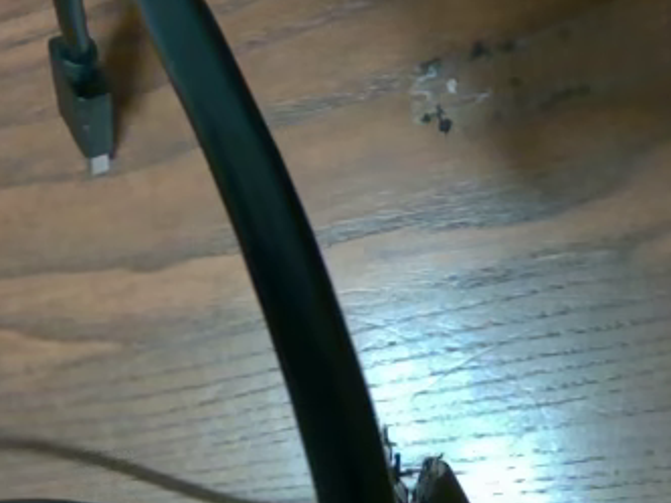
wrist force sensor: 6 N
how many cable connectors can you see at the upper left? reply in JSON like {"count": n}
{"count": 1}
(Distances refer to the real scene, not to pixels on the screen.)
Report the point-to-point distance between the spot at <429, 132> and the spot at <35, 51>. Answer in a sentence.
I'd say 10 cm.
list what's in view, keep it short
Black curved strip, cable connector, thin cord, wood-grain surface, small dark and pale marks
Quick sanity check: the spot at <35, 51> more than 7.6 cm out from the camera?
Yep.
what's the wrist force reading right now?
6 N
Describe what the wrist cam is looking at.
The view is of a brown wood-grain surface with a wide black curved strip running across it from top to bottom. A dark cable connector with a light tip is at the upper left, and a thin cord crosses the lower left corner. There are some dark and pale marks at the upper right and a bright glare at the lower right.
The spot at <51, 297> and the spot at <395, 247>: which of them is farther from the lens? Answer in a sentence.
My answer is the spot at <51, 297>.
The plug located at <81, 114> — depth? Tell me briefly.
Somewhere near 16 cm.
